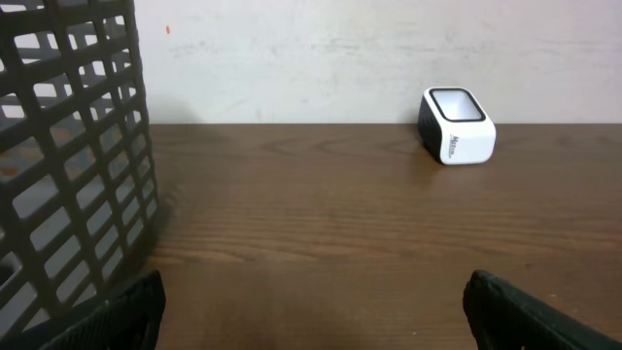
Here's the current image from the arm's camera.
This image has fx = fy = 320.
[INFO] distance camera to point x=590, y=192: 43.0 centimeters.
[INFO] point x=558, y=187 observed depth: 43.8 centimeters.
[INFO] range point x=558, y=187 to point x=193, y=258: 48.5 centimeters.
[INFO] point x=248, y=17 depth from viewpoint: 49.3 centimeters.
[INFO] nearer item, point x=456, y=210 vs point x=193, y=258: Point x=193, y=258.
